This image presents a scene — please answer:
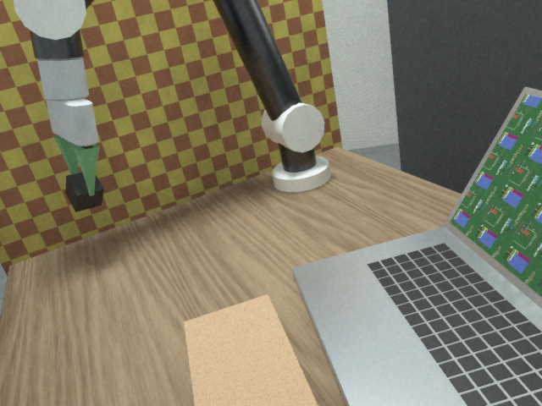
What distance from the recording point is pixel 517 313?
1.571ft

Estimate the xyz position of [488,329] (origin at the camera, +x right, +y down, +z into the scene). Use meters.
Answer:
(0.224, 0.131, 0.467)

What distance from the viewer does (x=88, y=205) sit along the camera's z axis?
768 mm

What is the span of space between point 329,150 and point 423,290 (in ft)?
1.910

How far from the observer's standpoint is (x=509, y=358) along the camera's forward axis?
43.0cm

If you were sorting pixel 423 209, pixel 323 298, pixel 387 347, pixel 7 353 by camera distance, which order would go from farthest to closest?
pixel 423 209 → pixel 7 353 → pixel 323 298 → pixel 387 347

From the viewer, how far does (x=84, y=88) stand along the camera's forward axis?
697 mm

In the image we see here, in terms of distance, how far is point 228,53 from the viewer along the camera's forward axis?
0.904 m

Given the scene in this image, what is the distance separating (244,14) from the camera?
29.56 inches

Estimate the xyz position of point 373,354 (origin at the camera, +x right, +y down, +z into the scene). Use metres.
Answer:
(0.107, 0.157, 0.469)

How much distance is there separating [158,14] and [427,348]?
0.714m

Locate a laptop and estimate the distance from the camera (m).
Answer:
[445, 293], 0.529 m

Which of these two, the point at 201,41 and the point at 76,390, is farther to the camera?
the point at 201,41

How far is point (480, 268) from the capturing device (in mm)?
558

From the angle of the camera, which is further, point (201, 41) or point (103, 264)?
point (201, 41)

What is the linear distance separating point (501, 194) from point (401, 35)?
59.0cm

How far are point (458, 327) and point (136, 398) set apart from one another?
1.165 ft

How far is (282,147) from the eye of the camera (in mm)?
888

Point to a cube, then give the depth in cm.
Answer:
[81,192], 73.9 cm
